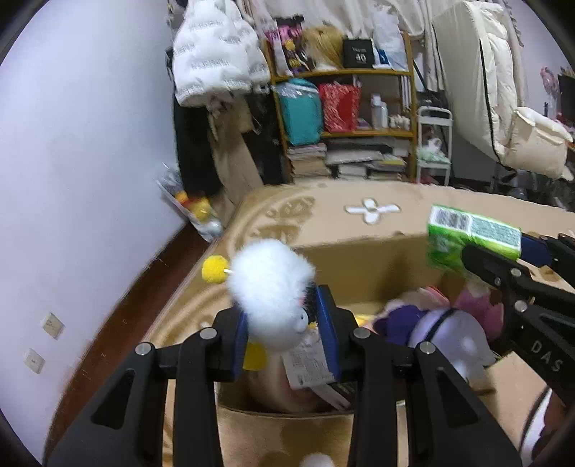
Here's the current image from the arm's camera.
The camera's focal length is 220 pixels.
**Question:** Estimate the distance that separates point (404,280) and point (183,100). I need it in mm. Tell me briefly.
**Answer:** Just about 823 mm.

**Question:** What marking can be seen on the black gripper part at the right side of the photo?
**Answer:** It has lettering that reads "UMI-R".

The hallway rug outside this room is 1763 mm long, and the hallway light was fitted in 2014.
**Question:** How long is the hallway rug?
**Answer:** 1763 mm

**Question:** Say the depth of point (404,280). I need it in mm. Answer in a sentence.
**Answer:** The depth is 236 mm.

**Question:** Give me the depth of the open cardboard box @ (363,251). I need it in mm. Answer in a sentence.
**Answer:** I'd say 206 mm.

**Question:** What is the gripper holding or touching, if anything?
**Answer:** A fluffy white plush item

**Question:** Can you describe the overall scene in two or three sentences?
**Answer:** A black gripper holds a fluffy white item over an open cardboard box filled with colourful soft things. Behind it are a light wooden surface and a wooden shelf unit holding bags, baskets and other household items. White padded garments hang near the shelves, and a plain white wall is on the left.

